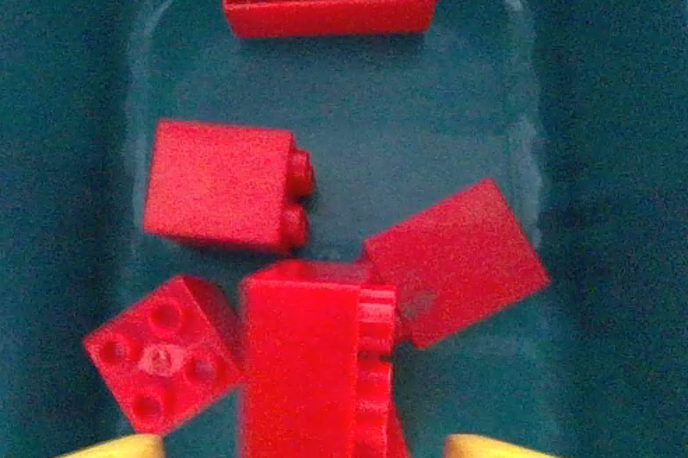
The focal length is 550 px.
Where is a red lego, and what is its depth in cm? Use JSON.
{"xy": [165, 355], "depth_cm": 13.7}
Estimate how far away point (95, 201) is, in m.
0.171
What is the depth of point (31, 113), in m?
0.142
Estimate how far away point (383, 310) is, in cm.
9.4
